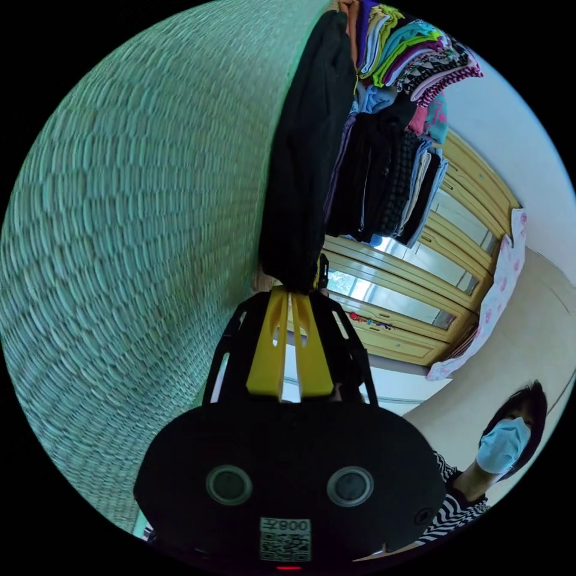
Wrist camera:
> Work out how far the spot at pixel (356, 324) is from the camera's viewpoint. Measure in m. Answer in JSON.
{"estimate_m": 1.43}
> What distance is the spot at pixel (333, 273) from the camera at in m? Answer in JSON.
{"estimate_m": 1.28}
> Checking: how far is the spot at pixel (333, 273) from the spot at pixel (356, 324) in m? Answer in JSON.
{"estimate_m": 0.53}
